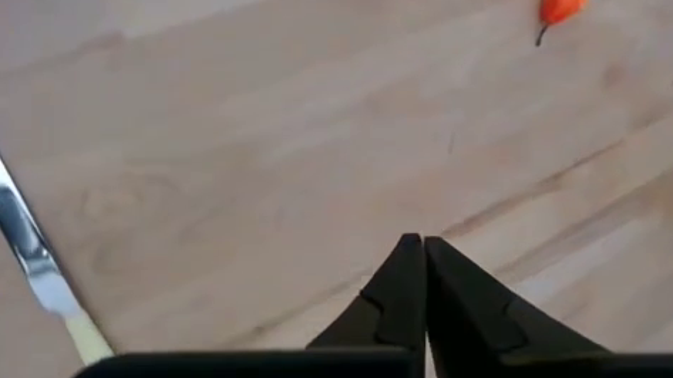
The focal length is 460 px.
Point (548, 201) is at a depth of 363 millimeters.
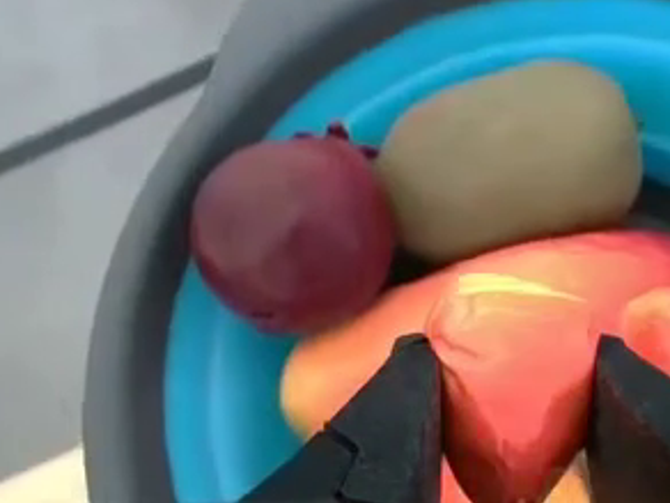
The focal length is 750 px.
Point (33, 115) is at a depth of 1894 millimeters.
